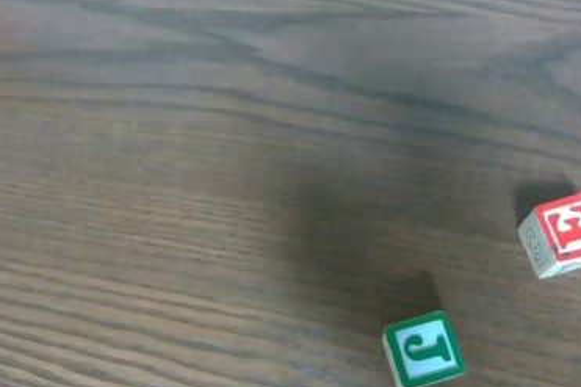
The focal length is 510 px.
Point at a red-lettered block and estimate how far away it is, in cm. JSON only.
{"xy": [564, 231], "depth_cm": 24.1}
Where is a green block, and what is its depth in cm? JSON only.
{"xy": [418, 339], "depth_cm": 23.5}
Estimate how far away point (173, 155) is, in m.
0.32
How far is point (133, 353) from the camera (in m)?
0.28
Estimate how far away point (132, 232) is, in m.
0.30
